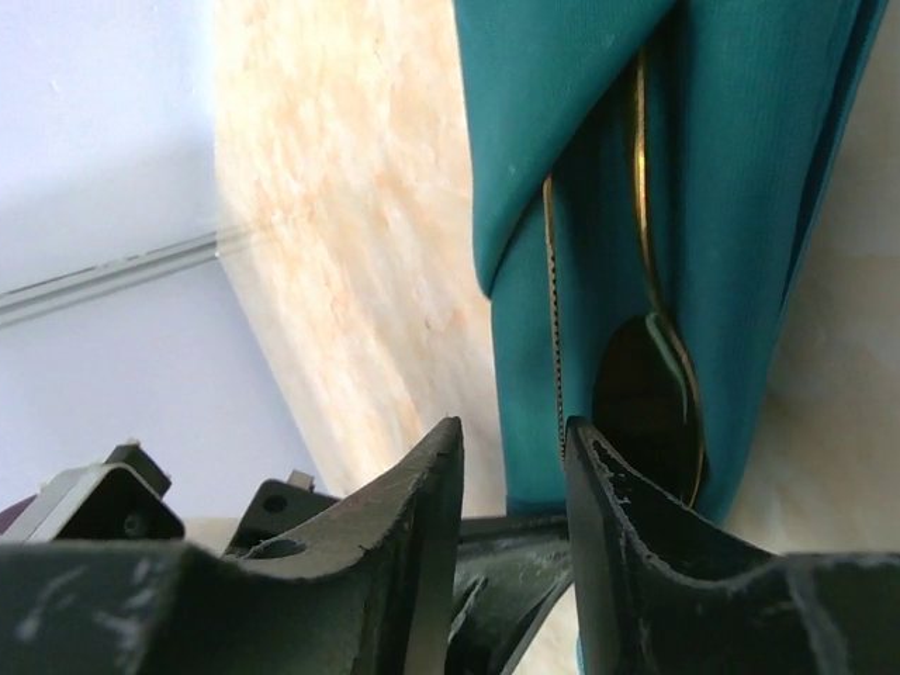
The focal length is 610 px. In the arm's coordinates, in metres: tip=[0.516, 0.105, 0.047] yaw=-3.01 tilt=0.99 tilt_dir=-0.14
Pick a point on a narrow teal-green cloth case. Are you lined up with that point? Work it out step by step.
Narrow teal-green cloth case: at (755, 62)
Where the gripper would land, going straight down: (548, 409)
Error right in the image ≈ 0.043 m
Error up in the image ≈ 0.090 m
Image right, in the arm's axes = (cos(yaw), sin(yaw)) = (cos(-3.01), sin(-3.01)) = (-0.991, -0.131)
Image up, in the arm's axes = (-sin(yaw), cos(yaw)) = (0.131, -0.991)
Move = error right × image right + error up × image up = 0.043 × (-0.991, -0.131) + 0.090 × (0.131, -0.991) = (-0.031, -0.095) m
New position = tip + move = (0.516, 0.105) + (-0.031, -0.095) = (0.485, 0.010) m
Length of the move = √((-0.031)² + (-0.095)²) = 0.100 m
Lined up (within 0.02 m)? 0.100 ≥ 0.02, so no
